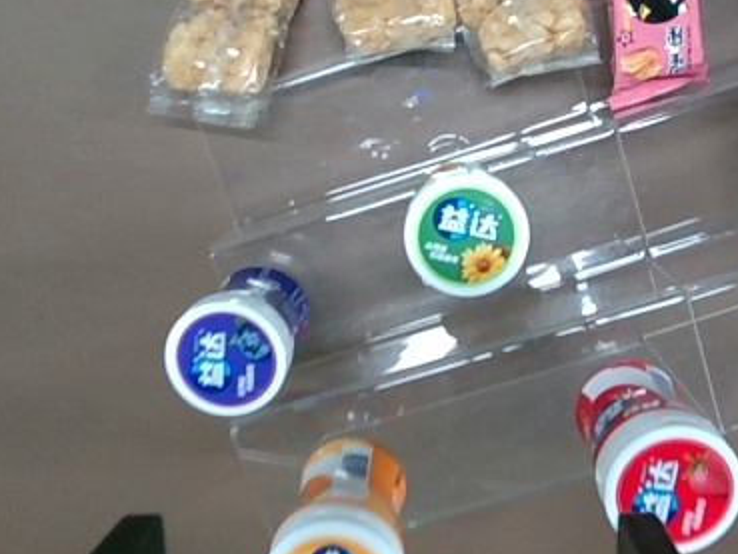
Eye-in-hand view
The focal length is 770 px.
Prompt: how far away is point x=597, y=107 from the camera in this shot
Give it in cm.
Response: Maybe 47.6cm.

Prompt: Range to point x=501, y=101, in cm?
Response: Somewhere near 48.3cm.

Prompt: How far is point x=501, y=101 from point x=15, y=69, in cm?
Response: Around 31.1cm.

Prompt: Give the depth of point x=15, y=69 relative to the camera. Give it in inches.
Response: Maybe 20.1in.

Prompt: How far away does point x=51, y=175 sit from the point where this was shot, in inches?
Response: The depth is 20.6in.

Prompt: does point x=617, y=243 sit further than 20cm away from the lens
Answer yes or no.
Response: Yes

